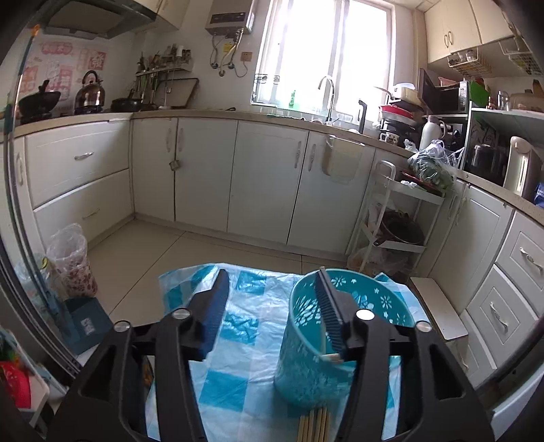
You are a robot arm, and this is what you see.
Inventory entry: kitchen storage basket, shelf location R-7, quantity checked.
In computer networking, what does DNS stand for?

Domain Name System

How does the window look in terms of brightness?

Very bright and overexposed

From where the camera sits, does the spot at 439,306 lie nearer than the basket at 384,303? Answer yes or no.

No.

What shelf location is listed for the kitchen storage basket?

R-7

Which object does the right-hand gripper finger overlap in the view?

It overlaps the perforated basket in the foreground.

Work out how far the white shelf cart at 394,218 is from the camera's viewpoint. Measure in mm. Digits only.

998

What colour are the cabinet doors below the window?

The cabinet doors are white.

